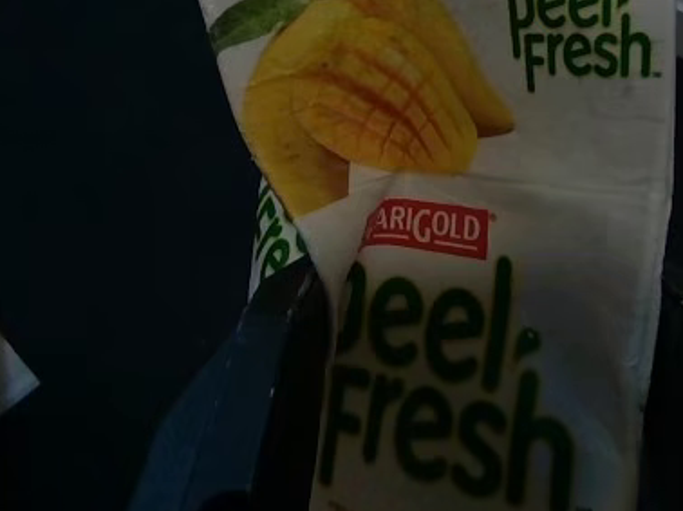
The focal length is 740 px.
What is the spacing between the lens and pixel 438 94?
92mm

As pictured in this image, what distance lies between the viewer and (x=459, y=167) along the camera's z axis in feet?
0.305

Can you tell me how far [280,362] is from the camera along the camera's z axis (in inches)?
3.17

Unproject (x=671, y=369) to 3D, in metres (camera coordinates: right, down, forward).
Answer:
(0.038, 0.013, 0.082)

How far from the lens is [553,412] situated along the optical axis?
0.287 feet

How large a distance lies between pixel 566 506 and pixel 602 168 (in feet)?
0.134

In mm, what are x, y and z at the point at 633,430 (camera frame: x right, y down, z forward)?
(34, 21, 84)

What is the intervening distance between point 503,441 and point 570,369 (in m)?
0.012

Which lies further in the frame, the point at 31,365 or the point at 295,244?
the point at 31,365

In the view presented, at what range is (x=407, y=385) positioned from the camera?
0.308 feet

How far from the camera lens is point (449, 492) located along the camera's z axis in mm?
92

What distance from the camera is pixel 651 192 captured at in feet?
0.275

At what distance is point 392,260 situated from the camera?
0.311ft

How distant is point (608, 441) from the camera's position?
0.085 meters

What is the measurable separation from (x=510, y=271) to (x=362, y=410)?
0.026m

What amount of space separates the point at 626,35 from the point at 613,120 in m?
0.010

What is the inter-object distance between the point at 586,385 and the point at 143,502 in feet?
0.164

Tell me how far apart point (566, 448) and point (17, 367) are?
101.1cm

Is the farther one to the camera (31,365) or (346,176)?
(31,365)

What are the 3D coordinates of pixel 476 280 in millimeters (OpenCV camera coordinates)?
(17, 3, 92)
